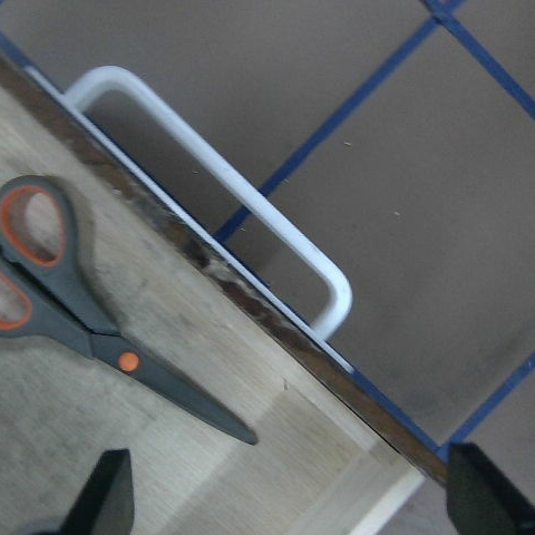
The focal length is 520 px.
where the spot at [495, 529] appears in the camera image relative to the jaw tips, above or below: below
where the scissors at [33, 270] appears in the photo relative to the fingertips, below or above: above
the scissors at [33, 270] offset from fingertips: left by 11.9 centimetres / up by 4.7 centimetres / forward by 10.1 centimetres
